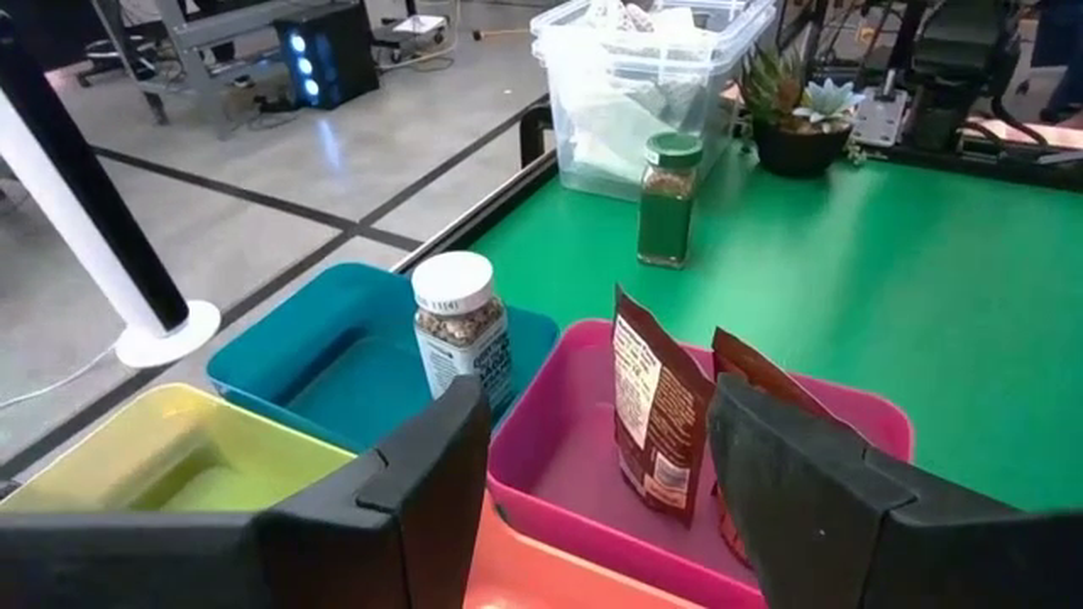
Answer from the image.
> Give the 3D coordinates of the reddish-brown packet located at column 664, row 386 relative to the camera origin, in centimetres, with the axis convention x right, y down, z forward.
(5.3, 3.5, 24.8)
